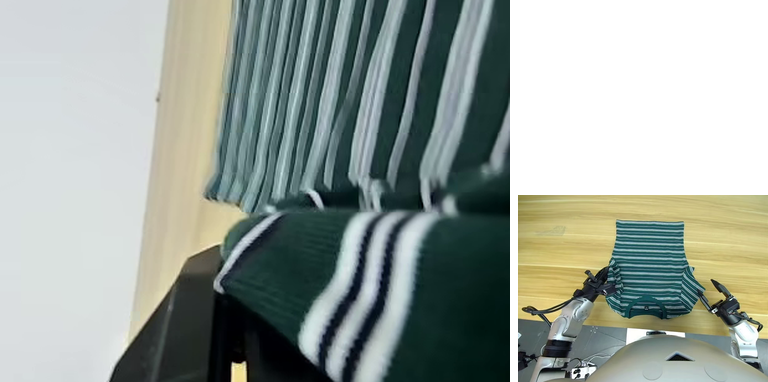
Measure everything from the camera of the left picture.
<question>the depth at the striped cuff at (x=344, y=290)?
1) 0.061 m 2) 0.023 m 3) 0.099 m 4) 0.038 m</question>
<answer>1) 0.061 m</answer>
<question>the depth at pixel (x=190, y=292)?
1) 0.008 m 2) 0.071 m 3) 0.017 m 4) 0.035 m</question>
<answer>2) 0.071 m</answer>
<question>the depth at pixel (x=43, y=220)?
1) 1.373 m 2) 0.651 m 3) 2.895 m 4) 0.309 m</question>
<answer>2) 0.651 m</answer>
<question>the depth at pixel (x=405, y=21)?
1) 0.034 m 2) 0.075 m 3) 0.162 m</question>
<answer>3) 0.162 m</answer>
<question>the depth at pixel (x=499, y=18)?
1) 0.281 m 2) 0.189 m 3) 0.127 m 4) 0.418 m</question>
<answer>3) 0.127 m</answer>
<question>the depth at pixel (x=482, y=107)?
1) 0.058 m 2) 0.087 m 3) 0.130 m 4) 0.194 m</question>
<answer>3) 0.130 m</answer>
